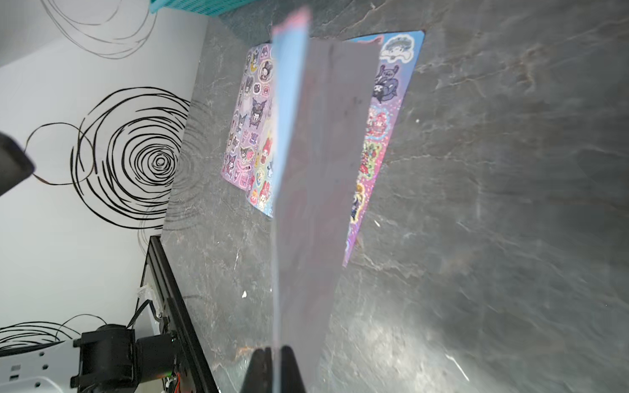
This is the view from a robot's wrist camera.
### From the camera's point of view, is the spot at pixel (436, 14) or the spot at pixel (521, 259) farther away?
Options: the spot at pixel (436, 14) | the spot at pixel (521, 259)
the spot at pixel (436, 14)

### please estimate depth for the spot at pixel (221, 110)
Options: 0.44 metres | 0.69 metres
0.44 metres

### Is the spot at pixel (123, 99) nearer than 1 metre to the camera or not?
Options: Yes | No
Yes

